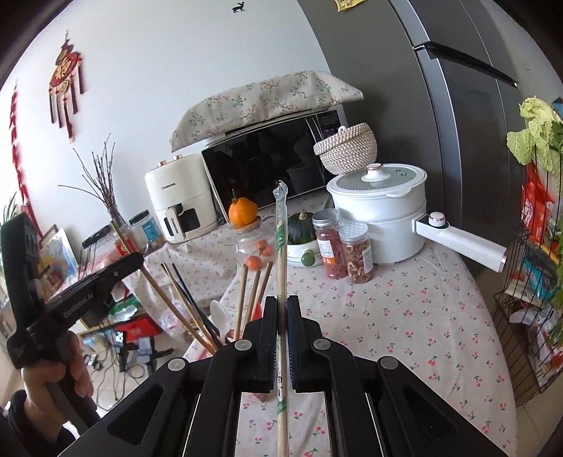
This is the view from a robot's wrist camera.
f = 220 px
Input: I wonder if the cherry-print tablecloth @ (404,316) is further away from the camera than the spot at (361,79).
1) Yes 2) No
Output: 2) No
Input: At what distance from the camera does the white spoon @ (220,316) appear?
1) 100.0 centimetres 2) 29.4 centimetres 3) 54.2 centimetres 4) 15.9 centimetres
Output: 2) 29.4 centimetres
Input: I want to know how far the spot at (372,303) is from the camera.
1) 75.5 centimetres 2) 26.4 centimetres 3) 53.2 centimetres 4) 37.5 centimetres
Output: 4) 37.5 centimetres
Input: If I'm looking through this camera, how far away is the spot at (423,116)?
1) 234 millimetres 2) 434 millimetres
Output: 2) 434 millimetres
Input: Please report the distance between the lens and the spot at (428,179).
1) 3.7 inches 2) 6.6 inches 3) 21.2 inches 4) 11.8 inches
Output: 3) 21.2 inches
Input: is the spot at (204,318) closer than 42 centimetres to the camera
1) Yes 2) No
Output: 1) Yes
